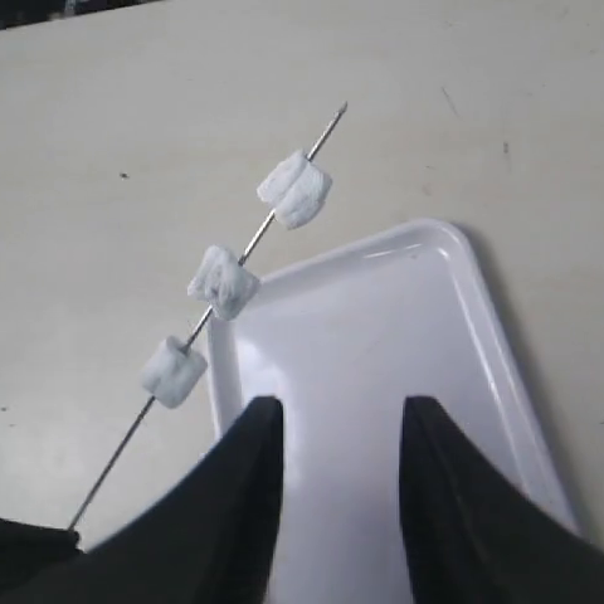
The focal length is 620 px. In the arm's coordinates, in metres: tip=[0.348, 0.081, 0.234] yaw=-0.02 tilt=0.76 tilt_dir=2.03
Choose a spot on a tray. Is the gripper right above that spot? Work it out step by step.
Tray: pixel (378, 321)
Going straight down, the gripper lands at: (520, 463)
Error right in the image ≈ -0.083 m
Error up in the image ≈ 0.087 m
Image right, in the arm's axes = (cos(yaw), sin(yaw)) = (cos(-0.02), sin(-0.02)) = (1.000, -0.020)
Image up, in the arm's axes = (-sin(yaw), cos(yaw)) = (0.020, 1.000)
Move = error right * image right + error up * image up = -0.083 * (1.000, -0.020) + 0.087 * (0.020, 1.000) = (-0.081, 0.089) m
New position = tip + move = (0.348, 0.081) + (-0.081, 0.089) = (0.267, 0.170) m
Length of the move = sqrt((-0.081)^2 + 0.089^2) = 0.120 m
Lined up (within 0.02 m)? 0.120 >= 0.02, so no
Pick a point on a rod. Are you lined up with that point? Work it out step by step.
Rod: pixel (330, 126)
Going straight down, the gripper lands at: (520, 463)
Error right in the image ≈ -0.121 m
Error up in the image ≈ 0.240 m
Image right, in the arm's axes = (cos(yaw), sin(yaw)) = (cos(-0.02), sin(-0.02)) = (1.000, -0.020)
Image up, in the arm's axes = (-sin(yaw), cos(yaw)) = (0.020, 1.000)
Move = error right * image right + error up * image up = -0.121 * (1.000, -0.020) + 0.240 * (0.020, 1.000) = (-0.116, 0.242) m
New position = tip + move = (0.348, 0.081) + (-0.116, 0.242) = (0.232, 0.323) m
Length of the move = sqrt((-0.116)^2 + 0.242^2) = 0.268 m
Lined up (within 0.02 m)? 0.268 >= 0.02, so no
